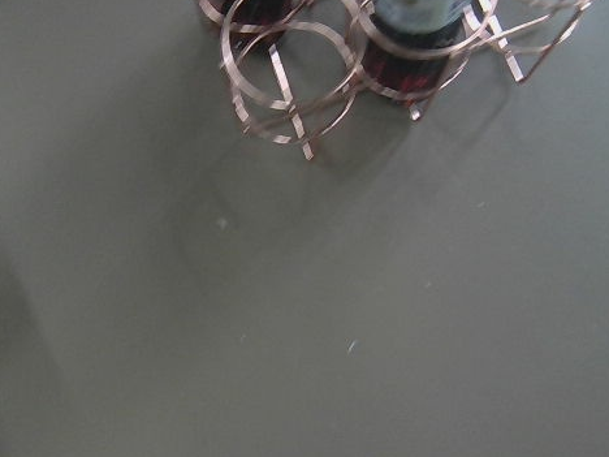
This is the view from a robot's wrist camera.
the spot at pixel (445, 305) camera distance ... 0.39 m
the spot at pixel (422, 208) camera distance ... 0.41 m
the spot at pixel (493, 90) camera distance ... 0.43 m
the spot at pixel (532, 34) camera distance ... 0.44 m
the spot at pixel (595, 55) camera distance ... 0.44 m
the spot at pixel (42, 24) camera distance ... 0.45 m
the spot at pixel (525, 401) distance from viewpoint ... 0.37 m
dist the spot at pixel (493, 90) to the spot at pixel (525, 401) ... 0.21 m
